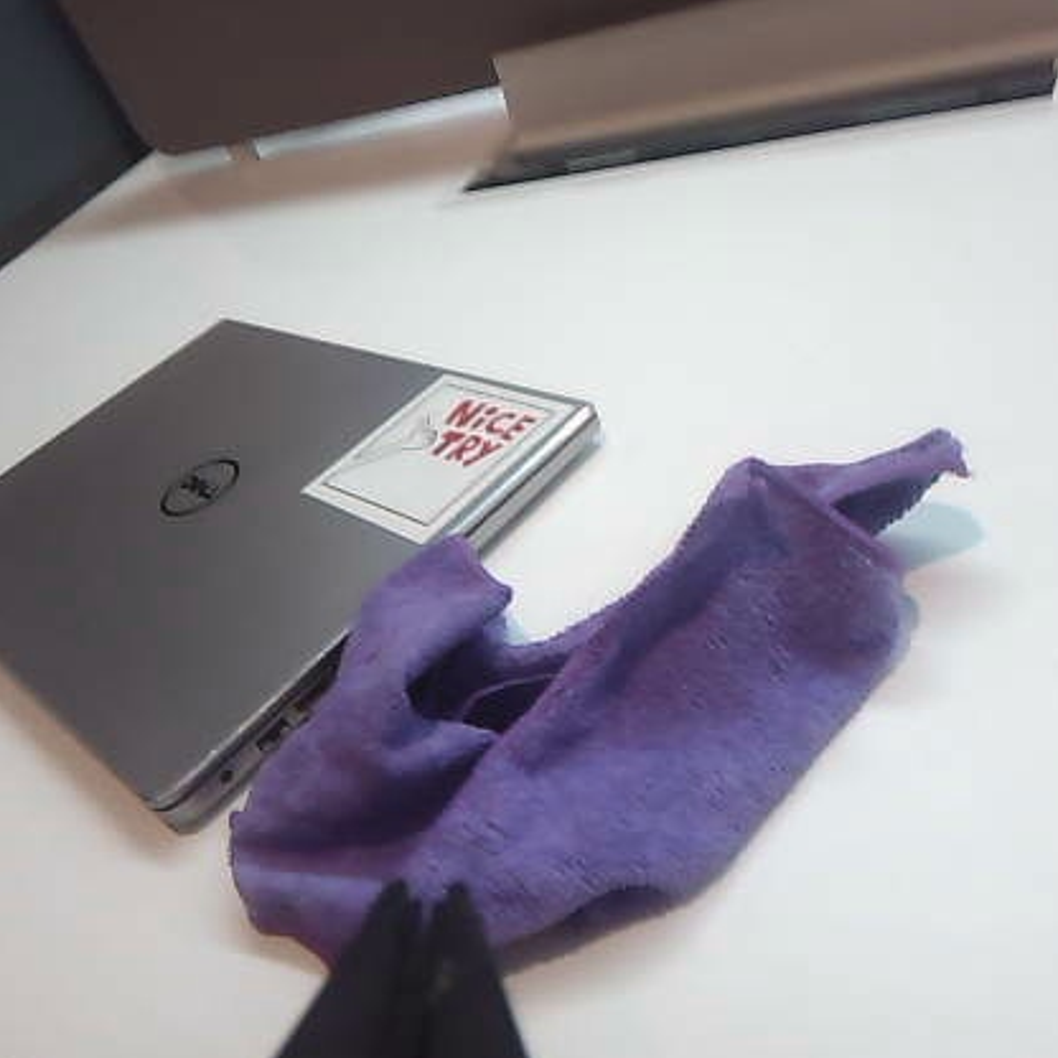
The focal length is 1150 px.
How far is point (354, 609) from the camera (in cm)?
42.4
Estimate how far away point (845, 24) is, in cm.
68.6
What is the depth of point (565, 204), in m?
0.700
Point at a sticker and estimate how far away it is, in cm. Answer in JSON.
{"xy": [408, 479], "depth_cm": 48.1}
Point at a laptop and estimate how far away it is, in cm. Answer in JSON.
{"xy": [171, 568], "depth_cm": 49.6}
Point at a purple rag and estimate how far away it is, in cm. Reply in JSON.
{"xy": [578, 776], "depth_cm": 32.6}
